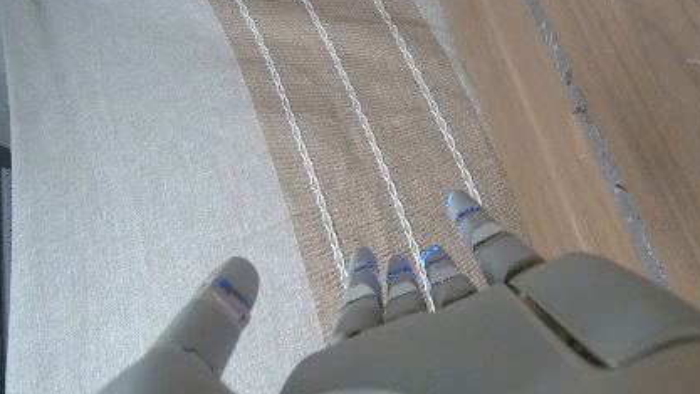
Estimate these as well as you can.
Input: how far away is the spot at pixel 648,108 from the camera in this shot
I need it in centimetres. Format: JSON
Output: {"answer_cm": 18.9}
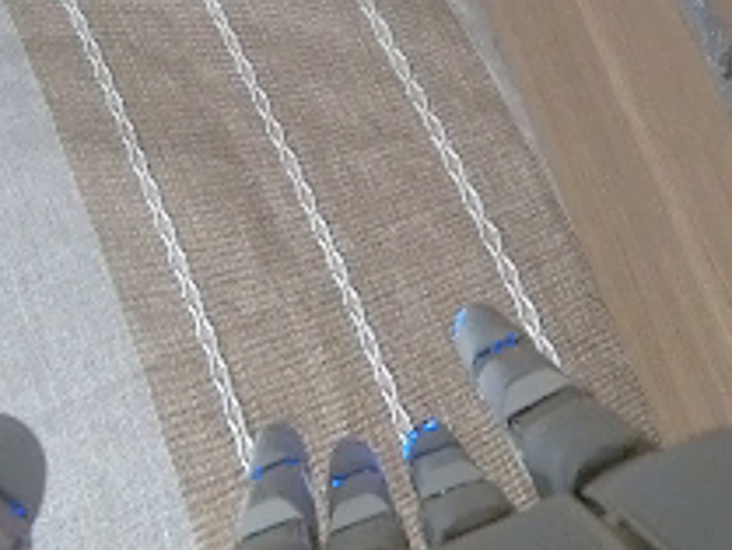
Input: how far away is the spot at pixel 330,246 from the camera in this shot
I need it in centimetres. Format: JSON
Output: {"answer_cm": 57.2}
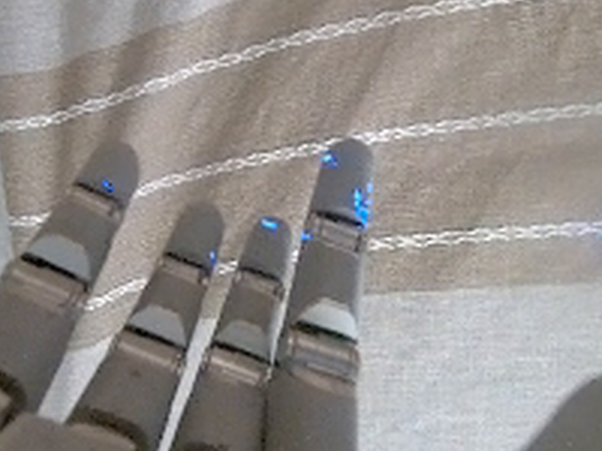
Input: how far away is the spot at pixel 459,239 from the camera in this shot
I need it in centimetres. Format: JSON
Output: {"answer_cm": 71.3}
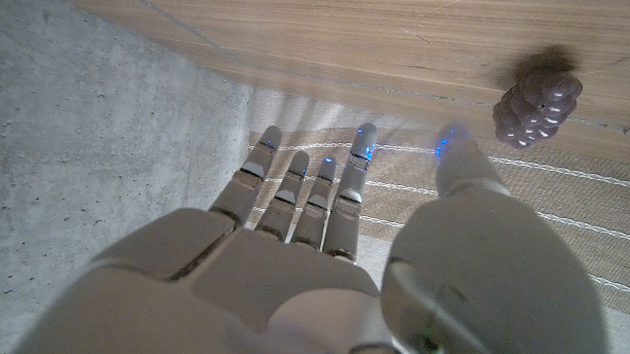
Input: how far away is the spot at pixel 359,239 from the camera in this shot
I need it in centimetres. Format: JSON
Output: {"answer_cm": 72.8}
